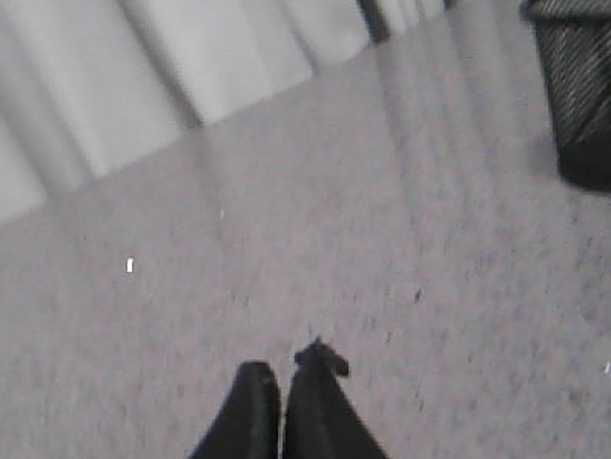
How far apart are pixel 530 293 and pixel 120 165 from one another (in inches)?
16.42

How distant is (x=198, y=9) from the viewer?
656 millimetres

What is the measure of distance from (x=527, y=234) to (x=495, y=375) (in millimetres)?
104

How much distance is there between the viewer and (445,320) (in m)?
0.332

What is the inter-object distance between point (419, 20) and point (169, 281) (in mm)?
501

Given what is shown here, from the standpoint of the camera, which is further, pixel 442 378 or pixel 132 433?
pixel 132 433

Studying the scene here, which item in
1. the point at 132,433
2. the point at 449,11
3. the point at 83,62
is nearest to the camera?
the point at 132,433

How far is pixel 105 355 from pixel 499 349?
196 millimetres

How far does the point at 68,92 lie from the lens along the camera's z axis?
60.6 centimetres

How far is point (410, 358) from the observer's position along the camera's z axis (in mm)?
315

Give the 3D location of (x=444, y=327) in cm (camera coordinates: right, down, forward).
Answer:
(5.9, 4.2, 32.8)

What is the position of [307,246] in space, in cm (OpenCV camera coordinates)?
(0.1, 0.9, 42.7)

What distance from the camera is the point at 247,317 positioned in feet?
1.244

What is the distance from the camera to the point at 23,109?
612 mm

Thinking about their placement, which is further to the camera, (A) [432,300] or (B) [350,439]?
(A) [432,300]

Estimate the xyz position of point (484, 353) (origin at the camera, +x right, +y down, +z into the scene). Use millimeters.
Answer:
(71, 49, 306)

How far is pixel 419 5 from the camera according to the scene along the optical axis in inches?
32.51

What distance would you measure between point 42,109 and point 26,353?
27.4 centimetres

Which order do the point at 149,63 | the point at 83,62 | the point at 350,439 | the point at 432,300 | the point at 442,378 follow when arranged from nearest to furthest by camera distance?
the point at 350,439 < the point at 442,378 < the point at 432,300 < the point at 83,62 < the point at 149,63

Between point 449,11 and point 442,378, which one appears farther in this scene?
point 449,11

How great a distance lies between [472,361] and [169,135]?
1.437 feet

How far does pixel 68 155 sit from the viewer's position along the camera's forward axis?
2.084ft

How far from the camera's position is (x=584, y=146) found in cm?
38.7
